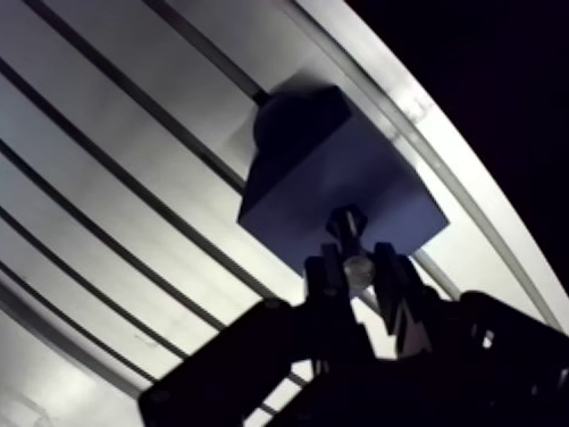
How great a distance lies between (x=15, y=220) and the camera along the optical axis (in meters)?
0.30

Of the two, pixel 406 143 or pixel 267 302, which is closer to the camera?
pixel 267 302

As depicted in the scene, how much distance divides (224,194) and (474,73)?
81.5 cm

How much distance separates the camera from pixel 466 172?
0.27 m

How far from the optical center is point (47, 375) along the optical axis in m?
0.35

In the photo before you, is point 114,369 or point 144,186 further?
point 114,369

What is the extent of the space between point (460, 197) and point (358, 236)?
0.13 meters

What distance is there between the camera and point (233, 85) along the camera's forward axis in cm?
24.6

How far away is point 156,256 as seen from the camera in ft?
0.99

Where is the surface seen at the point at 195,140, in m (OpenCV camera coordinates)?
(-0.056, -0.046, 0.268)

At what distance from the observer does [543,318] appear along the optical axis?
12.87 inches

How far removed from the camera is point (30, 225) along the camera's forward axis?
291 millimetres

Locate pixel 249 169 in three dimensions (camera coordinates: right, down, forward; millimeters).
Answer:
(-22, -27, 269)

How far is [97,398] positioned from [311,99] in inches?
13.21

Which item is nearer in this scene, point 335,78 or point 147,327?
point 335,78

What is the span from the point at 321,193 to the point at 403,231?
4.5 cm

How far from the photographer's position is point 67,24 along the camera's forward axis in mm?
230

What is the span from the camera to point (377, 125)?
0.25 metres

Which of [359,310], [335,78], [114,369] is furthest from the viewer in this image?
[114,369]

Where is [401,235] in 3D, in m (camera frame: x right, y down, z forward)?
(0.057, 0.011, 0.207)

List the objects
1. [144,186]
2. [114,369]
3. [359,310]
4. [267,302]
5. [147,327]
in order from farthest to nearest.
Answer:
[114,369] → [147,327] → [359,310] → [144,186] → [267,302]

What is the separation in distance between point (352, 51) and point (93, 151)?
17.7 centimetres

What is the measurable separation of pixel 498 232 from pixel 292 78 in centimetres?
17.9
